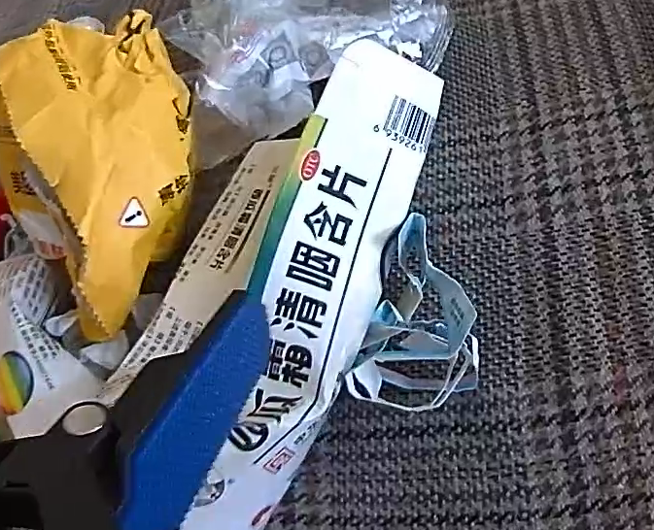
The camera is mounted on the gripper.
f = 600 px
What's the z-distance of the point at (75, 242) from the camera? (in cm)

18.1 centimetres

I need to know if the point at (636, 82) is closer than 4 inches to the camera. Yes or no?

No

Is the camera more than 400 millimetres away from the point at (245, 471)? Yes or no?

No

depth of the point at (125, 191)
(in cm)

18.2 centimetres

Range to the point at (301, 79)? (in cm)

24.2 centimetres

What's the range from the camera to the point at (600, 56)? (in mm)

203 millimetres

